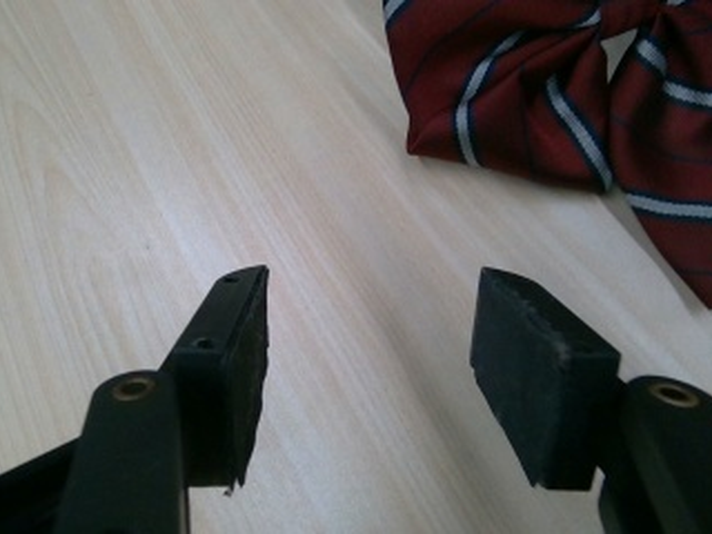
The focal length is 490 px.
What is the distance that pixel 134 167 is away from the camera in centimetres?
19.8

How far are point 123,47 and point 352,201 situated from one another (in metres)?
0.13

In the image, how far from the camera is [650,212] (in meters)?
0.15

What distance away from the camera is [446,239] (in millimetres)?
172

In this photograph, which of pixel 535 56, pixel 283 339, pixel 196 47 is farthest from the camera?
pixel 196 47

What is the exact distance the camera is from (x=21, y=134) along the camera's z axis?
212 millimetres

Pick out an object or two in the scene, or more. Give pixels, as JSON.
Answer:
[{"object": "red striped bow tie", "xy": [619, 123]}]

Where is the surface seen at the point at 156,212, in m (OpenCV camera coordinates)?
(-0.081, -0.022, 0.192)

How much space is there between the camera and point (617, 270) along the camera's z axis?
0.527 feet

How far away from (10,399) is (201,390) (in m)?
0.17

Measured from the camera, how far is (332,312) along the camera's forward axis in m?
0.17

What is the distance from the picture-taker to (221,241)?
0.606 ft

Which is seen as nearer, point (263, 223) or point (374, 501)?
point (374, 501)

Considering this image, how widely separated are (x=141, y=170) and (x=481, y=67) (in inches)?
5.44

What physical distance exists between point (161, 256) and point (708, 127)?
0.638 feet

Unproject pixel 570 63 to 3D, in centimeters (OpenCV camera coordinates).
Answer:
(6.5, -6.2, 15.2)

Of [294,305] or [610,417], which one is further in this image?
[294,305]

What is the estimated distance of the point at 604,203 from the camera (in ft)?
0.54
